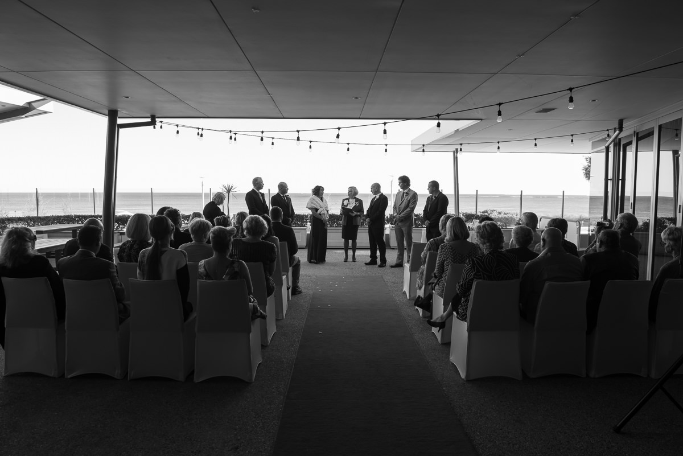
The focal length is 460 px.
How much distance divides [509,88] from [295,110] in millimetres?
3430

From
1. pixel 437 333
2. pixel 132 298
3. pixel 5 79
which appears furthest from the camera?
pixel 5 79

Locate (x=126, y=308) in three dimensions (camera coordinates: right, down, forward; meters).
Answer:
(-1.66, 0.62, 3.57)

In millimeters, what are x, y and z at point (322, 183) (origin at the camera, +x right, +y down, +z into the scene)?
(-1415, -3295, 34312)

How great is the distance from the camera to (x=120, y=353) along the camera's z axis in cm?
342

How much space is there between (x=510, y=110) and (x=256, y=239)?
517 centimetres

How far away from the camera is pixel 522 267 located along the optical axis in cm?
402

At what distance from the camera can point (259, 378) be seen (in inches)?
137

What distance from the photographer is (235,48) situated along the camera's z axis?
4512 mm

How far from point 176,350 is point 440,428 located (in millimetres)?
1931

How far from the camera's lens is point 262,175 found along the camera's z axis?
106 ft

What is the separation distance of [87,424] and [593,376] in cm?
352

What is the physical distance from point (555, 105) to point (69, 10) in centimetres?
653

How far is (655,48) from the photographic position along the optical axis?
433cm

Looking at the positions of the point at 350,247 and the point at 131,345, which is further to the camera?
the point at 350,247

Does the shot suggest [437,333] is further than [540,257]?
Yes

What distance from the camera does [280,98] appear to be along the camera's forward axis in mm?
6859

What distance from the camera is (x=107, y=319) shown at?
3.36 meters

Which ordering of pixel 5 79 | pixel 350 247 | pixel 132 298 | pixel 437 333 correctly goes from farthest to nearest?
pixel 350 247 → pixel 5 79 → pixel 437 333 → pixel 132 298

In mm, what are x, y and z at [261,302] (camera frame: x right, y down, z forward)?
(-732, 682, 4230)

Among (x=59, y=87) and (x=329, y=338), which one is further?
(x=59, y=87)

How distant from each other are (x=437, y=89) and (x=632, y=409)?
4514 mm

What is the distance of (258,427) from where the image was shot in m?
2.72
